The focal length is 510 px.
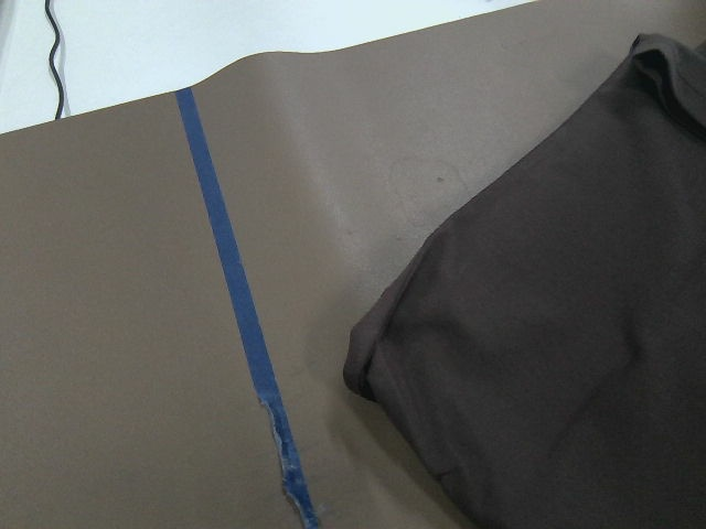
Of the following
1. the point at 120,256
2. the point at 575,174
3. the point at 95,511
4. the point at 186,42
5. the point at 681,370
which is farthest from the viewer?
the point at 186,42

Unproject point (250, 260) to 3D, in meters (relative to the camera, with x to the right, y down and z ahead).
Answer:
(-0.052, -0.004, 0.262)

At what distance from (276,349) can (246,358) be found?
0.047 ft

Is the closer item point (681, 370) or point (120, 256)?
point (681, 370)

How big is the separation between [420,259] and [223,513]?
140mm

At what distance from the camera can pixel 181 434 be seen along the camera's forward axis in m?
0.22

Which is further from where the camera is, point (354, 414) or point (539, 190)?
point (539, 190)

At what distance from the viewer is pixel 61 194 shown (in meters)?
0.28

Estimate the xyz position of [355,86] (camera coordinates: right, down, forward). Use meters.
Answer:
(0.001, -0.112, 0.317)

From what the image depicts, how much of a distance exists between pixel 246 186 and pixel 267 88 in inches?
2.89

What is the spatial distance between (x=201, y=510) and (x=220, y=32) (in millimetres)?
435

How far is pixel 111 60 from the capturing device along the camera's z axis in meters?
0.47

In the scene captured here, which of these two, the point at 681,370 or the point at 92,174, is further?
the point at 92,174

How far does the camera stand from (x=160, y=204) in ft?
0.91

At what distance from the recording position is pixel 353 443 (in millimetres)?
222

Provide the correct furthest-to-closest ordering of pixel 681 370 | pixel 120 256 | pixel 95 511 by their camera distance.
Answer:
pixel 120 256 → pixel 681 370 → pixel 95 511

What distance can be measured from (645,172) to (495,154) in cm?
8.4

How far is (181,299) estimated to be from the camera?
0.827 feet

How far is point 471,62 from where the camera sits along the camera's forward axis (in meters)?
0.33

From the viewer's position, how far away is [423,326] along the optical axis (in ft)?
0.79

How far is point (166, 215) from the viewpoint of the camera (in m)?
0.27

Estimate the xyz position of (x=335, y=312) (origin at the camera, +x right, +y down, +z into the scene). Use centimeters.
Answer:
(-0.9, 2.2, 24.9)

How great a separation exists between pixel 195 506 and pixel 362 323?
104mm
